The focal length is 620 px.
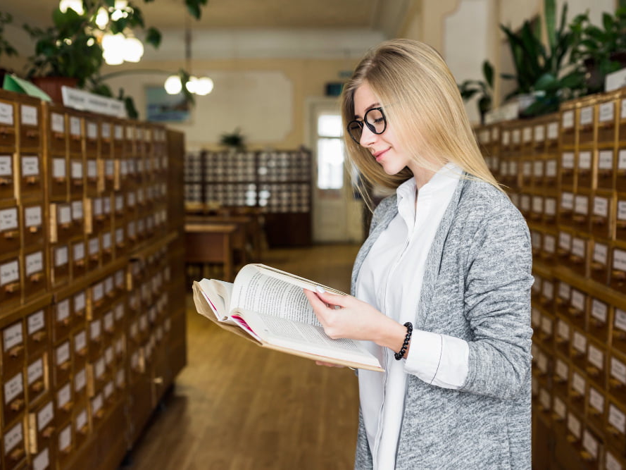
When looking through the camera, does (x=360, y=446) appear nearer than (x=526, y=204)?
Yes

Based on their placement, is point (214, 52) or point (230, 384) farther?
point (214, 52)

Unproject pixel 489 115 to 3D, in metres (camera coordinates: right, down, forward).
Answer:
(1.08, -0.74, 3.83)

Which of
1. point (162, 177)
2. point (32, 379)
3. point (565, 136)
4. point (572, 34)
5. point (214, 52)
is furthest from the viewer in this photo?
point (214, 52)

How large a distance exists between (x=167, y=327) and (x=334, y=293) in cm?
288

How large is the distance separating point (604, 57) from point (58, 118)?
214 centimetres

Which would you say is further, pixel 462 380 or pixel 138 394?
pixel 138 394

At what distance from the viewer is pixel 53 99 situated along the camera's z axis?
7.71 ft

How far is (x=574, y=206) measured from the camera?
2476mm

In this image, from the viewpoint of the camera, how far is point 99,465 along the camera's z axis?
2583mm

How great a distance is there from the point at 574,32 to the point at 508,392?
2375mm

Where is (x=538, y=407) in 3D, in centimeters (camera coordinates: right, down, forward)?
(105, 80, 290)

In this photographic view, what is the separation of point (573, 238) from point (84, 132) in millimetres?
1969

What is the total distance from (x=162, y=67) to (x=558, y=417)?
9.37 m

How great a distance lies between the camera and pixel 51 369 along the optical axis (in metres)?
2.10

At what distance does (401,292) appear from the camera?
1170 mm

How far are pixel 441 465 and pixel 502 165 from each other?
2693 mm

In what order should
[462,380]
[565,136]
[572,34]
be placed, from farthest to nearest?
[572,34]
[565,136]
[462,380]

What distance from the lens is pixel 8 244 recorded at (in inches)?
70.1

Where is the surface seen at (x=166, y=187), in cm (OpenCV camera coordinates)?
(-88, -28, 372)

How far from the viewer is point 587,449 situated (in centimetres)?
231

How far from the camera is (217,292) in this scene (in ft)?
3.72

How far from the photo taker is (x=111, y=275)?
273cm
